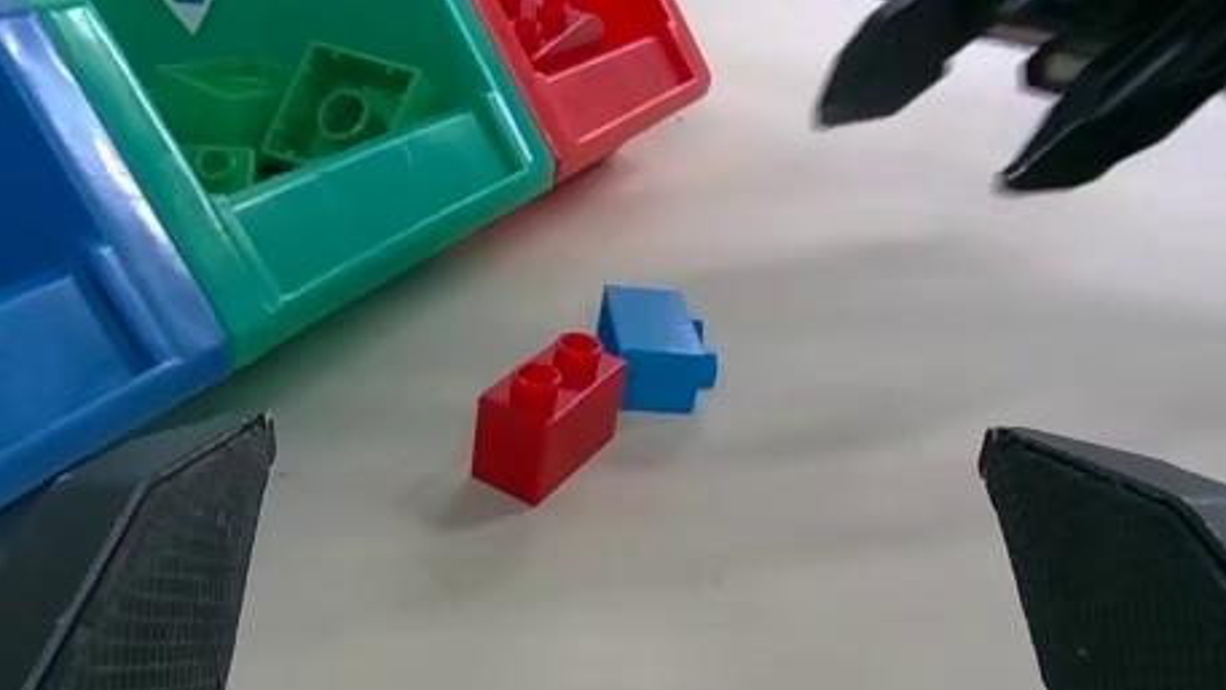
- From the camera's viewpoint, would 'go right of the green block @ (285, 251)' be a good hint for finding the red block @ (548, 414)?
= yes
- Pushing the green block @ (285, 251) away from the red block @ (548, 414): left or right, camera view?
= left
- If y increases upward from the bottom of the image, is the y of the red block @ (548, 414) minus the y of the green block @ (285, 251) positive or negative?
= negative
